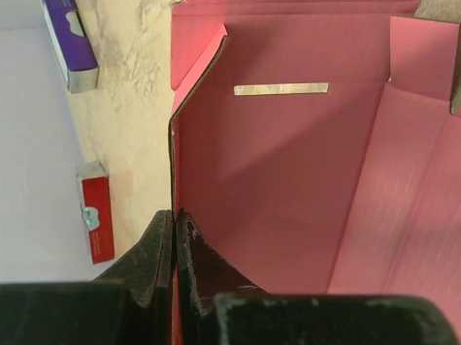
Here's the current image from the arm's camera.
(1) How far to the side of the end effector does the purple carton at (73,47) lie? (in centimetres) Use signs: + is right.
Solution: -14.1
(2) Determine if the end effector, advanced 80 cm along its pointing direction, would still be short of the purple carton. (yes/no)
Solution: no
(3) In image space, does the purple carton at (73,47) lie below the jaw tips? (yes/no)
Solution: no
